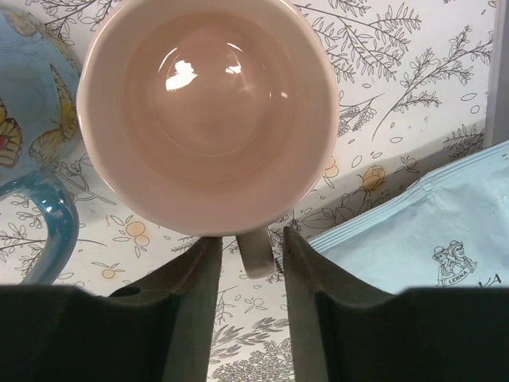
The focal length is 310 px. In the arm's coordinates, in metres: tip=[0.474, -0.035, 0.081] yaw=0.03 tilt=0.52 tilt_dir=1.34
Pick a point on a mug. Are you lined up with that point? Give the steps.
Mug: at (207, 103)
Spot straight below the gripper: (251, 234)
Gap right in the picture ≈ -0.017 m
Gap up in the picture ≈ 0.058 m
Picture right, in the arm's axes = (cos(yaw), sin(yaw)) = (cos(0.03), sin(0.03)) = (1.000, 0.030)
Picture up, in the arm's axes = (-sin(yaw), cos(yaw)) = (-0.030, 1.000)
Move = gap right × picture right + gap up × picture up = -0.017 × (1.000, 0.030) + 0.058 × (-0.030, 1.000) = (-0.019, 0.057) m
Target = tip + move = (0.474, -0.035) + (-0.019, 0.057) = (0.455, 0.022) m
Distance to move = √((-0.019)² + 0.057²) = 0.060 m
Lined up (within 0.02 m)? 0.060 ≥ 0.02, so no
